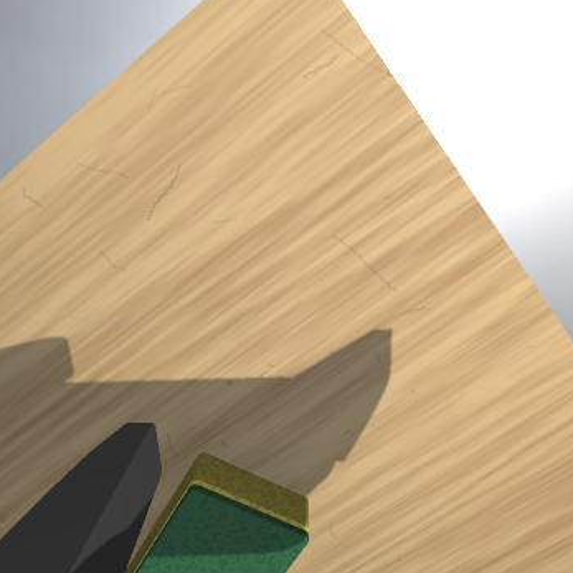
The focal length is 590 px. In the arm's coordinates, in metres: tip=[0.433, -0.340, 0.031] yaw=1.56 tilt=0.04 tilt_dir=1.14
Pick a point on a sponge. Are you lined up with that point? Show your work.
Sponge: pixel (222, 532)
Going straight down, the gripper lands at: (346, 267)
Offset right in the picture ≈ -0.062 m
Offset up in the picture ≈ -0.119 m
Picture right, in the arm's axes = (cos(yaw), sin(yaw)) = (cos(1.56), sin(1.56)) = (0.011, 1.000)
Picture up, in the arm's axes = (-sin(yaw), cos(yaw)) = (-1.000, 0.011)
Move = offset right * picture right + offset up * picture up = -0.062 * (0.011, 1.000) + (-0.119) * (-1.000, 0.011) = (0.118, -0.063) m
New position = tip + move = (0.433, -0.340) + (0.118, -0.063) = (0.551, -0.403) m
Length of the move = sqrt(0.118^2 + (-0.063)^2) = 0.134 m
Lined up (within 0.02 m)? 0.134 >= 0.02, so no
